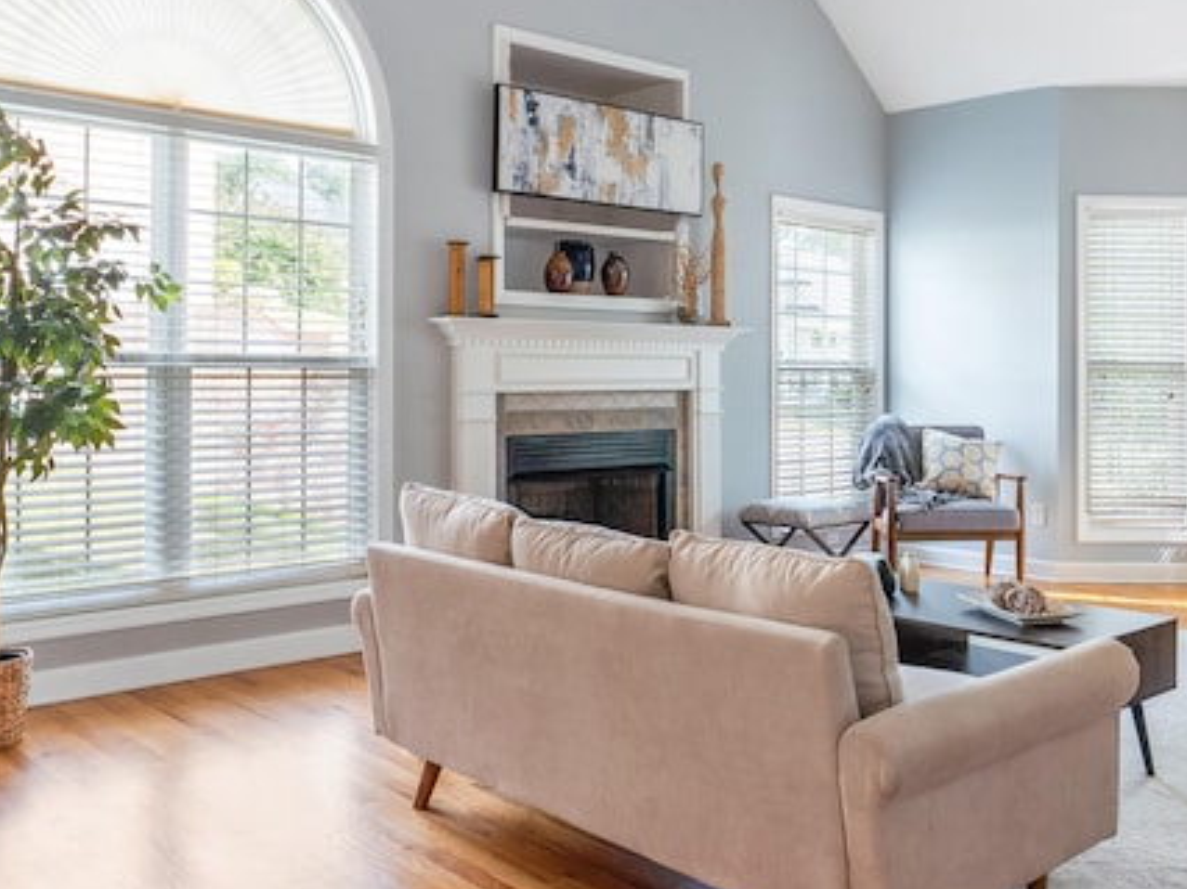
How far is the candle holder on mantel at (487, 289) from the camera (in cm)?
528.9
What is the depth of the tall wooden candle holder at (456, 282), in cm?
515.2
